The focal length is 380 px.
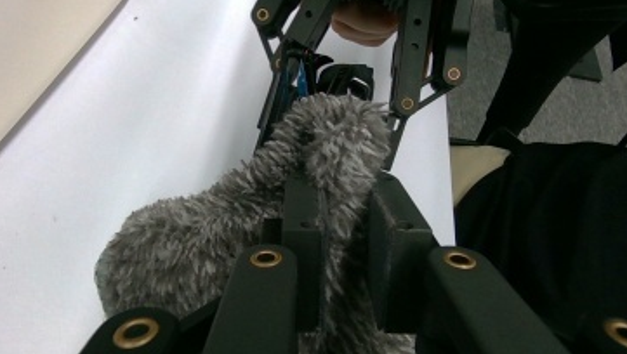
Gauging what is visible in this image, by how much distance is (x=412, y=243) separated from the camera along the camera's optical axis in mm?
77

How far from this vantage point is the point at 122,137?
0.268 m

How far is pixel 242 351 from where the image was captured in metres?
0.050

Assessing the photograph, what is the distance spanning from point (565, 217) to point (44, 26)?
0.423 meters

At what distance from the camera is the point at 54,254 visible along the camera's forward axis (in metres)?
0.229

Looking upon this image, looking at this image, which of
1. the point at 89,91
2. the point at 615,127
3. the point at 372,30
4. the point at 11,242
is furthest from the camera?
the point at 615,127

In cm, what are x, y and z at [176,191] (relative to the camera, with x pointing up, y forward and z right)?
(-1.0, 25.4, -9.3)

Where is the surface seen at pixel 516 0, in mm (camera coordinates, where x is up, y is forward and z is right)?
(161, 343, 185)

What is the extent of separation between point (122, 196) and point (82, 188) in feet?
0.091

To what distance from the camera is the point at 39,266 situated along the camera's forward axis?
0.740ft

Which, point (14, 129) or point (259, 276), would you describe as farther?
point (14, 129)

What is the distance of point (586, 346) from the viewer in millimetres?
56

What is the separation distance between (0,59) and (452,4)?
263 mm

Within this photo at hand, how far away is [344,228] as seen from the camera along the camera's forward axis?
0.095 metres

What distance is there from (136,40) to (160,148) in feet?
0.352

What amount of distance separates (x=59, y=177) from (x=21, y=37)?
93 mm

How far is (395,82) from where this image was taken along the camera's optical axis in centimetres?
16.1

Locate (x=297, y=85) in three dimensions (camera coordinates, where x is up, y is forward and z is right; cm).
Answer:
(4.0, 16.4, -0.7)

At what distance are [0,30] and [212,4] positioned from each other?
16.2 centimetres

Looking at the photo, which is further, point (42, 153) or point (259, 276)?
point (42, 153)

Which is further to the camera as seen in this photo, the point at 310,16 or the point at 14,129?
the point at 14,129

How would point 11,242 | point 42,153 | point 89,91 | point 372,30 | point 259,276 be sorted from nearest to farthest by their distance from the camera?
point 259,276, point 372,30, point 11,242, point 42,153, point 89,91

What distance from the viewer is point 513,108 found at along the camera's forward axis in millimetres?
508
